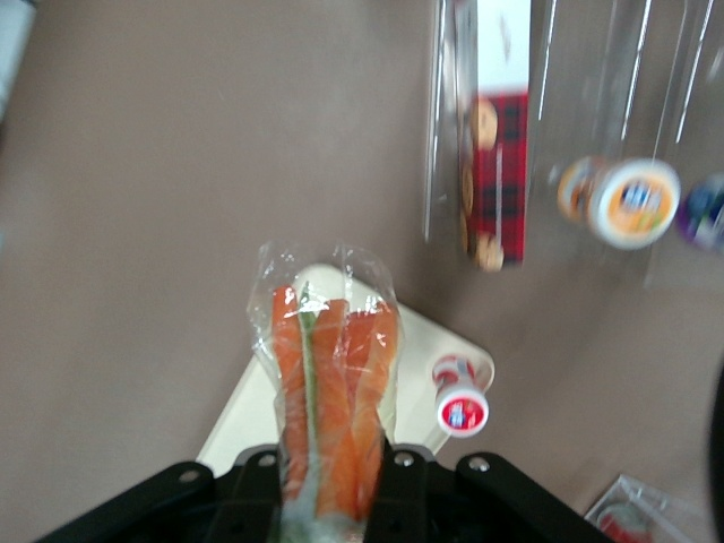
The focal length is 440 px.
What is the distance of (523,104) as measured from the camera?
0.339 m

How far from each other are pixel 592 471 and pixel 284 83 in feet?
2.023

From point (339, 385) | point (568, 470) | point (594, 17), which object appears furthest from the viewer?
point (568, 470)

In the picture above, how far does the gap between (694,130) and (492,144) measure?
0.829 ft

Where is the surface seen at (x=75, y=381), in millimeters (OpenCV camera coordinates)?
(-390, 147, 578)

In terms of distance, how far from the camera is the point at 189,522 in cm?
9.7

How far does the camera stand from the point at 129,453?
0.611 m

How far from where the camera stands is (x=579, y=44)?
16.54 inches

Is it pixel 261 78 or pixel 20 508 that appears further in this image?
pixel 20 508

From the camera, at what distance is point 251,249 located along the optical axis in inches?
19.91

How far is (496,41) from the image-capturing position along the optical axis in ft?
1.068

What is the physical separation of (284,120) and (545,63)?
26.9 cm

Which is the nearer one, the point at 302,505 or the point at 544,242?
the point at 302,505

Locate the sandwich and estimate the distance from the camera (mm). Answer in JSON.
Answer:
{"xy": [329, 384], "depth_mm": 122}

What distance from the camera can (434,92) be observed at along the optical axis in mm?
441

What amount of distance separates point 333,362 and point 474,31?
307mm

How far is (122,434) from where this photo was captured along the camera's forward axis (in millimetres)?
602

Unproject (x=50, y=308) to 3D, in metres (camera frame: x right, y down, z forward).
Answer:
(-0.399, 0.046, 0.544)
